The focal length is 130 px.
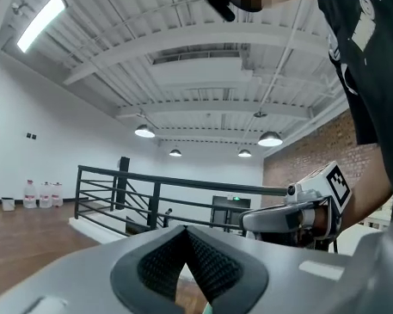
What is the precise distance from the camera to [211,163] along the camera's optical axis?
19.157ft

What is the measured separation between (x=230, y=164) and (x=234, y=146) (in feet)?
2.81

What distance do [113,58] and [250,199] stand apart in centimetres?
692.4

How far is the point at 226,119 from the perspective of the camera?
4.03 meters

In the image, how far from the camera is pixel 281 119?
347.1cm

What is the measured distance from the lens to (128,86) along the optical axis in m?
2.51

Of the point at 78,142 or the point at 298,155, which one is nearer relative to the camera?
the point at 78,142

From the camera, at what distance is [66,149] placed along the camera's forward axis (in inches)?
78.08

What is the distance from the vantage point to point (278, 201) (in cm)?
427.3

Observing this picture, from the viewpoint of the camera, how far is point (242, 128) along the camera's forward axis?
14.940 ft

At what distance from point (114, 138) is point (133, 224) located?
3110 millimetres

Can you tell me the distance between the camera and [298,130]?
10.512 ft

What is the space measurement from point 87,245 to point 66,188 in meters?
1.93

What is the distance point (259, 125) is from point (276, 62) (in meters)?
2.65

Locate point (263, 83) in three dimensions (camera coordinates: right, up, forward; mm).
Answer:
(1144, 1236, 1959)

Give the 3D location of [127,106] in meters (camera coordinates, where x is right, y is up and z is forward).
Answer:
(-1.928, 1.484, 3.293)

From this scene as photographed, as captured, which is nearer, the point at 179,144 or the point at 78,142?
the point at 78,142

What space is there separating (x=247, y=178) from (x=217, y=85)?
4537 mm

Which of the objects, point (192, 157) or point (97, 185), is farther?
point (192, 157)

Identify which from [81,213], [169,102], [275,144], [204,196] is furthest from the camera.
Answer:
[204,196]

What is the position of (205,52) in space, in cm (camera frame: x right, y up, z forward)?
(15.4, 152.1, 162.2)

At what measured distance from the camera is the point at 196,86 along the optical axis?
2.23 m

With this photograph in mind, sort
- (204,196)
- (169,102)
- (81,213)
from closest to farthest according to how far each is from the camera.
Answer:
(81,213) → (169,102) → (204,196)
